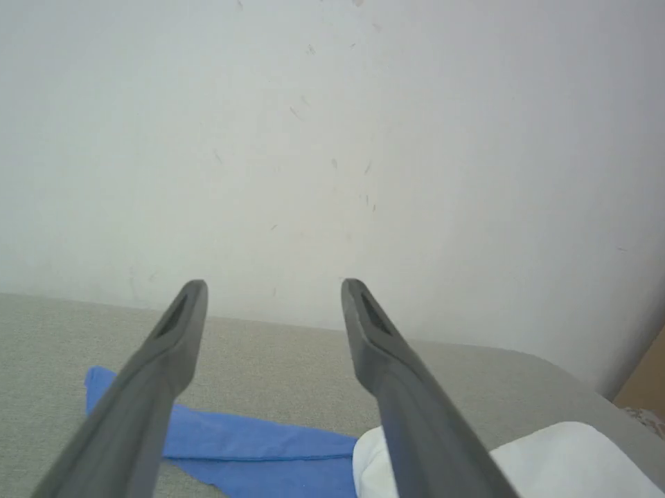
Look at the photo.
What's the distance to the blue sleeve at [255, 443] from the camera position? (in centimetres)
27.9 centimetres

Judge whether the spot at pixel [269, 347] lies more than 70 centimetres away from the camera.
no

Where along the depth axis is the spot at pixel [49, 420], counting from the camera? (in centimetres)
24.6 centimetres

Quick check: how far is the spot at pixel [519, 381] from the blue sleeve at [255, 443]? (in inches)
17.8 inches

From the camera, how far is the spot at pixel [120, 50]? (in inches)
17.8 inches

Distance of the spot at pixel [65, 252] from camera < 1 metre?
yes

